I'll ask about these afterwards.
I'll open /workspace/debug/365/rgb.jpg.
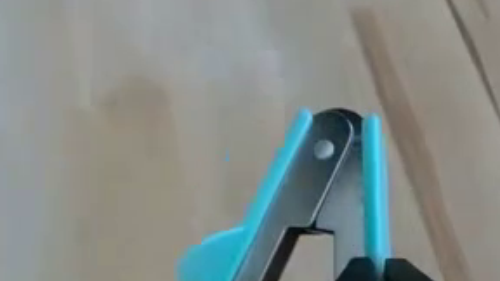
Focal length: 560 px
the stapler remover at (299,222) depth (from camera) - 12.3 centimeters
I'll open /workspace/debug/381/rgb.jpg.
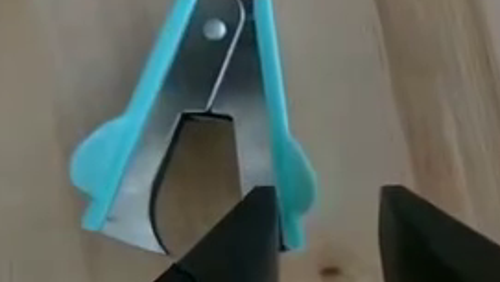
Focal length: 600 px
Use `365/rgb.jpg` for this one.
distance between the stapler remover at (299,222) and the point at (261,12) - 16.7 centimeters
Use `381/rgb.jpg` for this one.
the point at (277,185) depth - 11.8 centimeters
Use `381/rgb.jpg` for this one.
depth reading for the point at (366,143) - 13.2 centimeters
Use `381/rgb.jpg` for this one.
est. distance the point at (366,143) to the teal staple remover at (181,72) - 4.4 centimeters
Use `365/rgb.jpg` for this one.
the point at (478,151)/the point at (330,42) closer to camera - the point at (478,151)
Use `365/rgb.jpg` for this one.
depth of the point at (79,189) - 25.1 centimeters
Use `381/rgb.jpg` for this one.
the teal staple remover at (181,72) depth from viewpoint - 11.9 centimeters
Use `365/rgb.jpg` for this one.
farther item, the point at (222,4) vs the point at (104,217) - the point at (222,4)
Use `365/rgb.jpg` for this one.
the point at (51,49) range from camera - 28.9 centimeters
